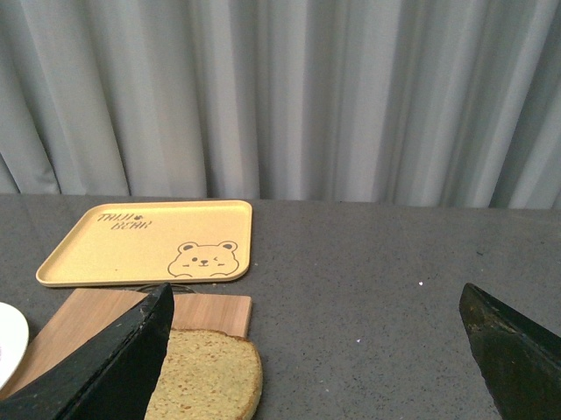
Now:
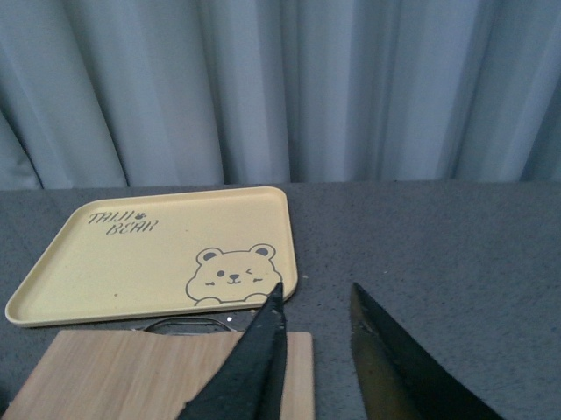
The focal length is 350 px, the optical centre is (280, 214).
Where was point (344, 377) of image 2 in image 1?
[270, 325]
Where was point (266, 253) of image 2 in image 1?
[230, 247]
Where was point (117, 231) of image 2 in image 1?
[120, 227]
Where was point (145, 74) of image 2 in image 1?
[149, 111]
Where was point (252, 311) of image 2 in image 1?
[214, 284]
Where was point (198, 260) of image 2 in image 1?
[179, 249]
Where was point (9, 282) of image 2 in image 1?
[36, 258]
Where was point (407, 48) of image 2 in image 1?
[346, 102]
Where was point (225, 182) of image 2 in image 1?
[208, 196]
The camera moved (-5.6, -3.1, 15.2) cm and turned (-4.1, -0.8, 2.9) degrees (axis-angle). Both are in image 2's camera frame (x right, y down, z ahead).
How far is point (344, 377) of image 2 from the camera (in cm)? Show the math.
In image 1: (270, 325)
Lens distortion: small
With the camera's turn undone = (270, 325) rotated by (4.1, 0.8, -2.9) degrees = (280, 298)
Disparity in y = 298 - 377 = -79 px
Pixels from centre = 298 - 214 = 84 px
Depth = (focal length · move down - pixels from centre · move ahead) / disparity = (350 · (-3.1) - 84 · 15.2) / (-79) = (-1085 - 1276.8) / (-79) = -2361.8 / (-79) = 29.9 cm
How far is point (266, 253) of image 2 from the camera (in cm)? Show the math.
In image 1: (230, 247)
Lens distortion: small
With the camera's turn undone = (230, 247) rotated by (4.1, 0.8, -2.9) degrees = (236, 224)
Disparity in x = 236 - 266 = -30 px
Pixels from centre = 236 - 280 = -44 px
Depth = (focal length · move right - pixels from centre · move ahead) / disparity = (350 · (-5.6) - (-44) · 15.2) / (-30) = (-1960 - (-668.8)) / (-30) = -1291.2 / (-30) = 43.0 cm
